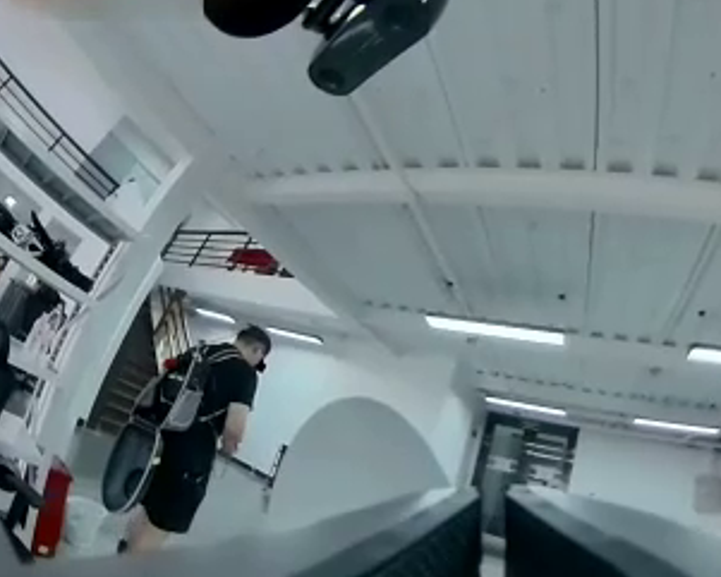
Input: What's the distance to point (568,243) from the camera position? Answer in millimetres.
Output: about 2090 mm
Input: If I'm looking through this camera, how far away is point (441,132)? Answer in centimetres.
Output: about 186.1 cm
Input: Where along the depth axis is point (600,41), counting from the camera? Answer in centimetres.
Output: about 104.6 cm
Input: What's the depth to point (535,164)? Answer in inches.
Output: about 67.8 in
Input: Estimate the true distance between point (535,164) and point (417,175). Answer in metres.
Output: about 0.708 m
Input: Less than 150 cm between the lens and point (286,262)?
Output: no
